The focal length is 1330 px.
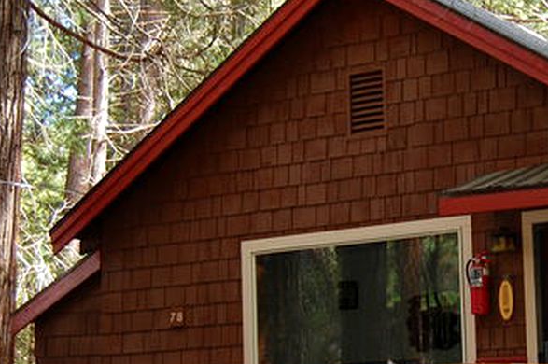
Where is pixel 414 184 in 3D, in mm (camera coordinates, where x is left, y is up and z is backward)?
(-1169, -17, -11030)

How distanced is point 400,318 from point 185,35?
28.6 ft

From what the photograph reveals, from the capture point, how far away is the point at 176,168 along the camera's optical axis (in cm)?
1233

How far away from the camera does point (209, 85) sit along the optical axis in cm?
1181

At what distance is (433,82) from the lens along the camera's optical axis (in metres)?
11.1

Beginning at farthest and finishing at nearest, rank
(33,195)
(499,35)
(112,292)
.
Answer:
(33,195)
(112,292)
(499,35)

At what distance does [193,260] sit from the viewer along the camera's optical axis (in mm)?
12129

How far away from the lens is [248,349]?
38.1 ft

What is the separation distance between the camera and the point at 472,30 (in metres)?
10.5

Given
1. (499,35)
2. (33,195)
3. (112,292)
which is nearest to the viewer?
(499,35)

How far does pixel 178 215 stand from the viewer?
12268 mm

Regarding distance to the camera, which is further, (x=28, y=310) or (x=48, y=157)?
(x=48, y=157)

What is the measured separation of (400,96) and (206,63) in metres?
8.11

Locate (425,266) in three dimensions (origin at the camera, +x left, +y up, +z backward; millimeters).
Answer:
(-1238, -692, -10870)

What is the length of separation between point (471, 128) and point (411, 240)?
1.06 metres

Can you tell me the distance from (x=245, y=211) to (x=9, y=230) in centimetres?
202

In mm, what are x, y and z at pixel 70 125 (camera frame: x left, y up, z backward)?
(3672, 1014, -24865)

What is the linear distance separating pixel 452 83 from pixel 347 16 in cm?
123

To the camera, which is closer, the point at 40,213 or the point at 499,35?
the point at 499,35

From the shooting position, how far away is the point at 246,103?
12.0 metres

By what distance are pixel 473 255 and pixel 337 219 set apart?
4.53 feet

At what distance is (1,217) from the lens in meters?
11.2

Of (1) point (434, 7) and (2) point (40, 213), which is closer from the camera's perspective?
(1) point (434, 7)
